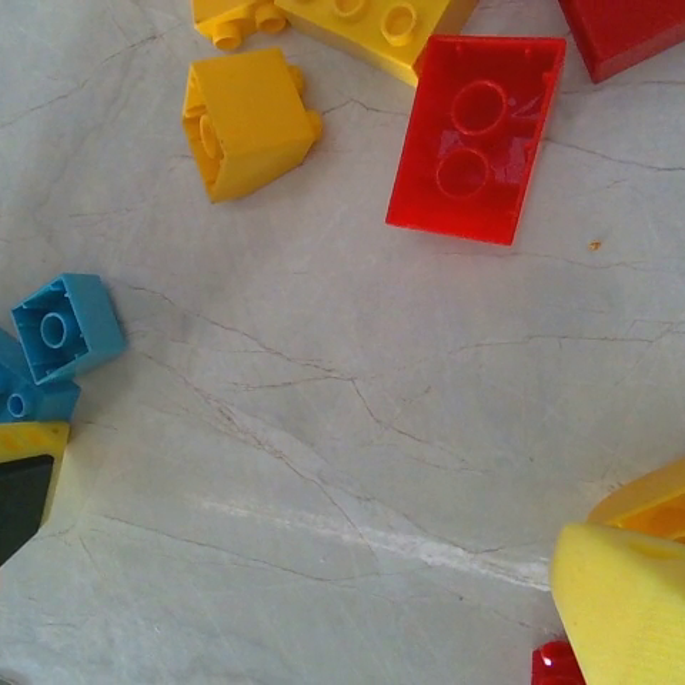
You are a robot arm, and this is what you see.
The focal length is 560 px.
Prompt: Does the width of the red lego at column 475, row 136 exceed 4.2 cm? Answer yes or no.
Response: no

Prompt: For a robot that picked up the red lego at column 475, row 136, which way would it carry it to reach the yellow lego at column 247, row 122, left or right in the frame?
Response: left

